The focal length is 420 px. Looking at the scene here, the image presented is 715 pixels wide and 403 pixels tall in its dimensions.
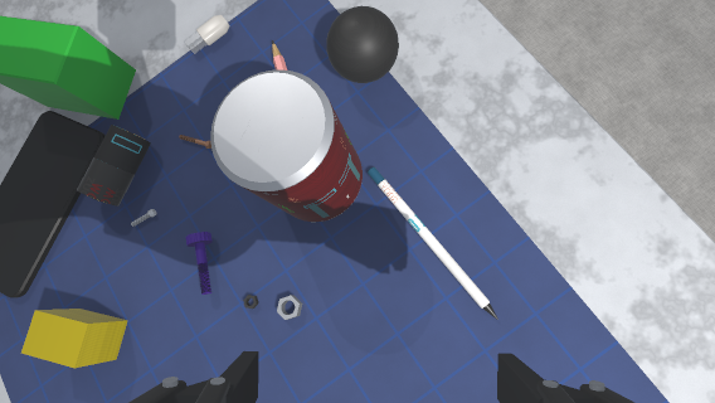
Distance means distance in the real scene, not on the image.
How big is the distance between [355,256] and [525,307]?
12.8 centimetres

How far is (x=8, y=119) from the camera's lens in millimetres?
412

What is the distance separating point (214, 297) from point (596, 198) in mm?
300

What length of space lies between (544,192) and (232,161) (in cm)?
22.3

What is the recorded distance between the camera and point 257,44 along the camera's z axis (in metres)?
0.381

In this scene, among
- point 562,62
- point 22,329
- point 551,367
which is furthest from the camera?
point 562,62

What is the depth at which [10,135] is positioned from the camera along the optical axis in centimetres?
40.7

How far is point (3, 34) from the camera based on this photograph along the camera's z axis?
0.341m

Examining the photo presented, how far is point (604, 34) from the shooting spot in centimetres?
116.9

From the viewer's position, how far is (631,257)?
292mm

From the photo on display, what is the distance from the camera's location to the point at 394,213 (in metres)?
0.326

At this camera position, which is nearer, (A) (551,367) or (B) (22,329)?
(A) (551,367)

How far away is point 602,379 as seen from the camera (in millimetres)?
279

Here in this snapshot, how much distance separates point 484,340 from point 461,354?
0.061 ft

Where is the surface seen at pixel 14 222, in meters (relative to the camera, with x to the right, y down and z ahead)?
(-0.303, 0.019, 0.374)

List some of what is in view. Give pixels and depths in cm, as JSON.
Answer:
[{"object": "nut", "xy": [282, 305], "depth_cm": 32.0}, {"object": "can", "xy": [287, 145], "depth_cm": 23.3}, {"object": "pen", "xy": [432, 242], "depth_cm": 30.9}, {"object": "bolt", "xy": [202, 257], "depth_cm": 33.2}, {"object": "ball", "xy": [363, 44], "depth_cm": 30.4}]

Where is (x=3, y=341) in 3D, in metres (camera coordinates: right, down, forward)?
(-0.301, 0.120, 0.360)
